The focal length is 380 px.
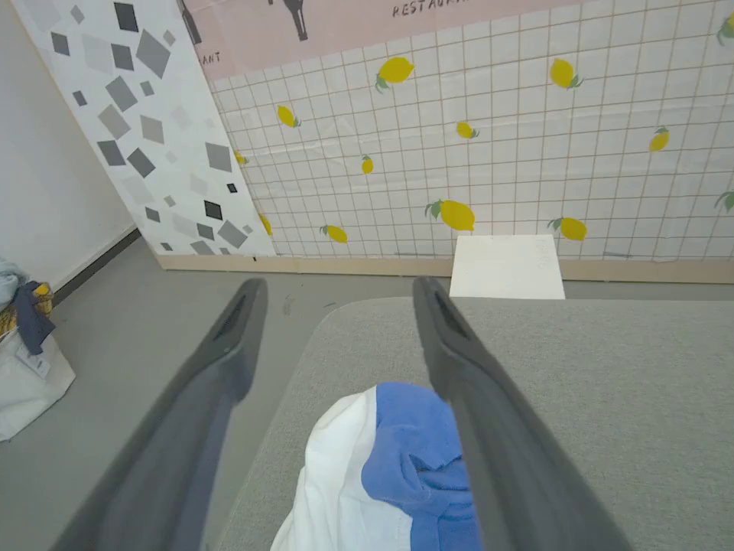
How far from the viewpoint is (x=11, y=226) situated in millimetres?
1176

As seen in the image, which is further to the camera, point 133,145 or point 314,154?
point 133,145

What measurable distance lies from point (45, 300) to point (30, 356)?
155mm

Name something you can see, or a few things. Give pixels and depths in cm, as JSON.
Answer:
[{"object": "garment", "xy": [375, 474], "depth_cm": 24.8}, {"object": "white box", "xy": [507, 268], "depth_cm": 86.7}]

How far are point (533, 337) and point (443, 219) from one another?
0.577 meters

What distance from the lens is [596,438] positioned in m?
0.330

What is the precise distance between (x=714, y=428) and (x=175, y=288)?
1.393 m

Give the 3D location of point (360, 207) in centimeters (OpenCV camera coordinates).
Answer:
(-2.0, -18.6, 100.2)

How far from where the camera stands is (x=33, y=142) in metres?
1.204

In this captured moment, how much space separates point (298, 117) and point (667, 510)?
894 mm

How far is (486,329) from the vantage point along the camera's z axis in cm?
45.2

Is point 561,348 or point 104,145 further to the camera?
point 104,145

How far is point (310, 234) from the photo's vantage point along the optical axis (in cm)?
110.5

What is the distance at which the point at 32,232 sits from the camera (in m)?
1.244

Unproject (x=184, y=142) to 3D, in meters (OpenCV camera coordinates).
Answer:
(-0.513, -0.375, 0.985)

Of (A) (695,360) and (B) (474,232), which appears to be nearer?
(A) (695,360)

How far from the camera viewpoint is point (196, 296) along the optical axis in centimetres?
124.4

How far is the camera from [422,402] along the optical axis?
29.4cm
